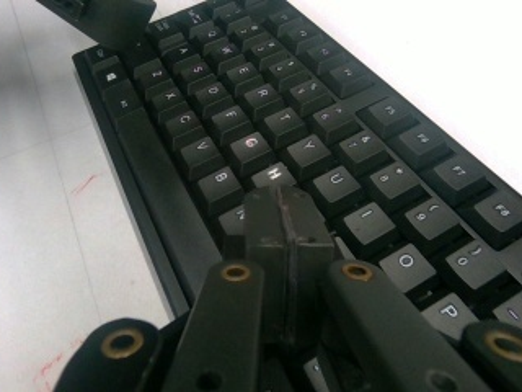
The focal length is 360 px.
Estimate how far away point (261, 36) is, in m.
0.187
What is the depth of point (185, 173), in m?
0.149
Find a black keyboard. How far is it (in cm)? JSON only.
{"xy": [238, 106], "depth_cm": 16.0}
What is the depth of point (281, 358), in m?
0.088
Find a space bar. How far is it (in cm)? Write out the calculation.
Pixel: (183, 232)
Edge pixels: (150, 212), (188, 196)
Size in pixels = sqrt((188 - 150)^2 + (212 - 196)^2) = 41 px
True size ≈ 1.6 cm
Distance = focal length * true size / size in pixels = 360 * 1.6 / 41 = 14.0 cm
